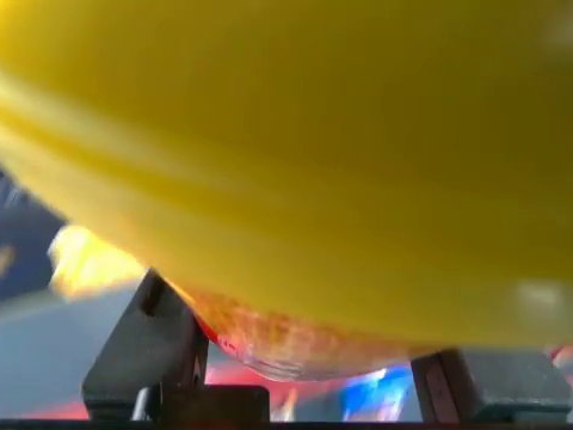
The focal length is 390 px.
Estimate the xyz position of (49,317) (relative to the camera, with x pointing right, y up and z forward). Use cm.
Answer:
(-19.2, -8.3, 30.4)

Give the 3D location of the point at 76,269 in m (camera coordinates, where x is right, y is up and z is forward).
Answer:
(-0.167, -0.043, 0.301)

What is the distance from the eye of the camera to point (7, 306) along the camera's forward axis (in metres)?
0.305

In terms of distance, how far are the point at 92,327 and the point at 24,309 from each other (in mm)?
63

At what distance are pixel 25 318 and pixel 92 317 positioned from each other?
5.4cm

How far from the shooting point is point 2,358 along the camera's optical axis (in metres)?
0.281

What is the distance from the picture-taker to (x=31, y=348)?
0.287 meters

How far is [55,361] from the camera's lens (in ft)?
0.925

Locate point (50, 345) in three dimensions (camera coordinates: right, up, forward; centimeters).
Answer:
(-18.2, -10.1, 28.9)

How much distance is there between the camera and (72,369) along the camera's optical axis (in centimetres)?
27.9

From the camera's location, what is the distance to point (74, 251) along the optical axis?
0.289m

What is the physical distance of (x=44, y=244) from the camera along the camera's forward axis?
27.8cm

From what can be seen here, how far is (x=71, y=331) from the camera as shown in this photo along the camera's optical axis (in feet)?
0.975

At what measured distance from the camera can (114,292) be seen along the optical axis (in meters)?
0.321
